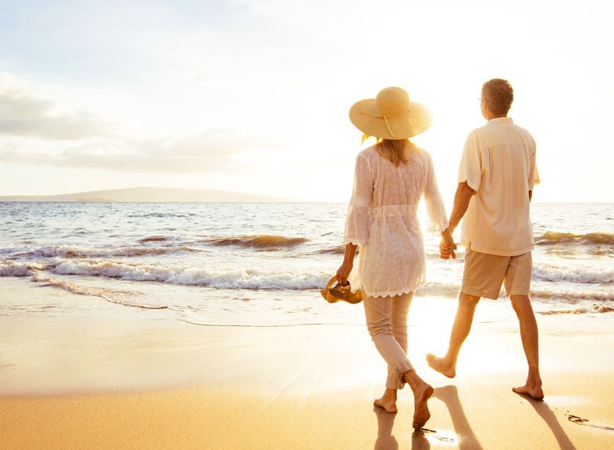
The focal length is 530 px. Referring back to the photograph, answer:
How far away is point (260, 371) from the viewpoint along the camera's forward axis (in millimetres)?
4314

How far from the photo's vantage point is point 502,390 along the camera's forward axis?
380cm

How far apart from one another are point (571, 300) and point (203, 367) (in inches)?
237

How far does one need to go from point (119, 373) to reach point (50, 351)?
1.13m

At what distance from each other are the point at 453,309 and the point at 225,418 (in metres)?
4.79

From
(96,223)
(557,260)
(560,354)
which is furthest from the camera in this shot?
(96,223)

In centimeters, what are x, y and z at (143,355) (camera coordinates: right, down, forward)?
(-147, 117, 482)

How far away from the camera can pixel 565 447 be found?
2.87 meters

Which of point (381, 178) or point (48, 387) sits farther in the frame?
point (48, 387)

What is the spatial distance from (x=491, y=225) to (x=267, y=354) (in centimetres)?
240

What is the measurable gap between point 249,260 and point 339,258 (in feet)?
8.93

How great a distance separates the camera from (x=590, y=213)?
39802 millimetres

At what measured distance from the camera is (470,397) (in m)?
3.66

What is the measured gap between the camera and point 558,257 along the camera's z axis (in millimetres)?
15152

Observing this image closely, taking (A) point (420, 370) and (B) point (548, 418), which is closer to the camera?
(B) point (548, 418)

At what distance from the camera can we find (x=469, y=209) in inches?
139

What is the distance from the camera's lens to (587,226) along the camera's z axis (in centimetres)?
2429

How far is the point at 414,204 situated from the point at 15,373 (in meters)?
3.42

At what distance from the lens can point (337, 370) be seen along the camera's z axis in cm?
434

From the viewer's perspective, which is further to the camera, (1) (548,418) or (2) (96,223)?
(2) (96,223)

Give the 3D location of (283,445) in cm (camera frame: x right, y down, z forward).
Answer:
(-13, 121, 297)

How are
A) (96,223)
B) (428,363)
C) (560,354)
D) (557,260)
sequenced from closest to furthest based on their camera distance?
(428,363) < (560,354) < (557,260) < (96,223)

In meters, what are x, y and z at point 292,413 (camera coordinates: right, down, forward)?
(-0.10, 1.21, 3.46)
